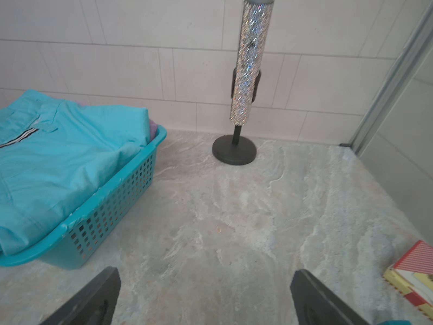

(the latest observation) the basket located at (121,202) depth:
27.3cm
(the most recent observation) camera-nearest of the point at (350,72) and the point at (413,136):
the point at (413,136)
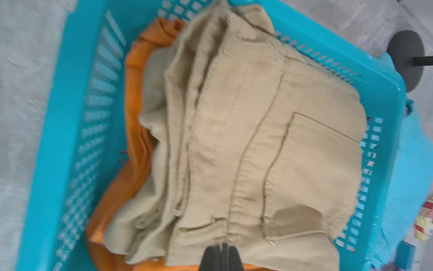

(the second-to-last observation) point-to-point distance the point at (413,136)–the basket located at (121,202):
56.7cm
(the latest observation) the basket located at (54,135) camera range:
13.5cm
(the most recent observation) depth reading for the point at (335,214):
28.1cm
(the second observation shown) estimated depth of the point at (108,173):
24.3cm
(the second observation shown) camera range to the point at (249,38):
17.0cm
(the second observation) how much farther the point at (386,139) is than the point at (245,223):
4.7cm
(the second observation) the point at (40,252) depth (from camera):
14.3cm
